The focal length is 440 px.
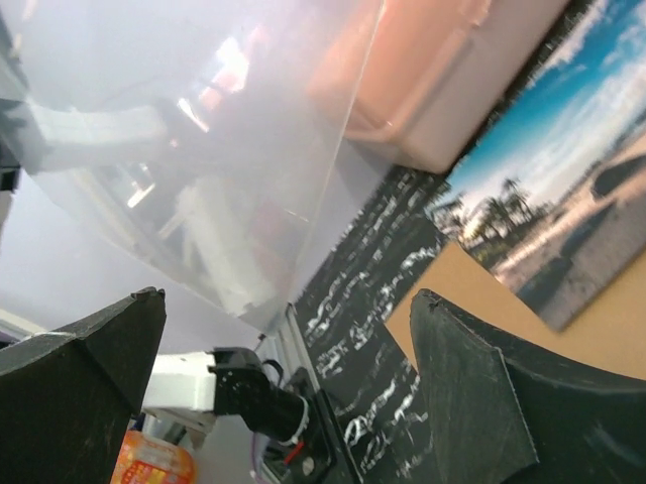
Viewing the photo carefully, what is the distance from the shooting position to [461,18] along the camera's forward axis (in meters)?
0.561

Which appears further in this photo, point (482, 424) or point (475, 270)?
point (475, 270)

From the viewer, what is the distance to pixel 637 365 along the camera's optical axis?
291mm

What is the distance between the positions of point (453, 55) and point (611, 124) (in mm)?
220

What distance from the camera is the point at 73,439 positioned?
0.088 meters

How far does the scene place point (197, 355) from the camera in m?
0.540

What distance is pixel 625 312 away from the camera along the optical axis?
316mm

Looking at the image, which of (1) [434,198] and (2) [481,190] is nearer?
(2) [481,190]

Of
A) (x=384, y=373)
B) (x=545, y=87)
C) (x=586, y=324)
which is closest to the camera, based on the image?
(x=586, y=324)

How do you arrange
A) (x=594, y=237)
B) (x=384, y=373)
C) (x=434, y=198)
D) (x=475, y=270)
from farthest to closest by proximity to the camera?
(x=434, y=198) → (x=384, y=373) → (x=475, y=270) → (x=594, y=237)

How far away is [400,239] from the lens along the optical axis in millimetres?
640

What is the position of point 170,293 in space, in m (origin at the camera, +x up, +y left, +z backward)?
(-0.097, 0.284, -0.800)

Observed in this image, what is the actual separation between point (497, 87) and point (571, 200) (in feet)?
0.847

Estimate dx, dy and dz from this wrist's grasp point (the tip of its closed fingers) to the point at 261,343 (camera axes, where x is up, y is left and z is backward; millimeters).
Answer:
(-183, 109, -716)

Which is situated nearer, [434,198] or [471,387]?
[471,387]

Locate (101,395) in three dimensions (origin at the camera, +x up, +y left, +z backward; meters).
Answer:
(-0.037, 0.053, -0.101)

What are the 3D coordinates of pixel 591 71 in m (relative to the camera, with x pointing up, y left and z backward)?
(0.187, -0.294, -0.487)

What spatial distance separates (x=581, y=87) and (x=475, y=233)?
7.64 inches

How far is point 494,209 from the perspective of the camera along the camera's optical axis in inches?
19.60

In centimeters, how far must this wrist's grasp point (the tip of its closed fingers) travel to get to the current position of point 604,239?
32.2

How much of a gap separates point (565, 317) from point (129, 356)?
33.7 centimetres

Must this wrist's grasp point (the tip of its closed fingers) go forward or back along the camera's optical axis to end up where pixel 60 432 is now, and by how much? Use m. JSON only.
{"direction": "back", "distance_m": 0.065}

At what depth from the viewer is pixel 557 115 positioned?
495mm

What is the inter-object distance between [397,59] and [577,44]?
21.4cm

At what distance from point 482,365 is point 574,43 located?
1.934 feet

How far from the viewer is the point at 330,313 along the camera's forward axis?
0.696 metres

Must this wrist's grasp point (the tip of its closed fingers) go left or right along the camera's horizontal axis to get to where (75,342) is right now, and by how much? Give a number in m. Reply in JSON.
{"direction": "left", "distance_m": 0.040}
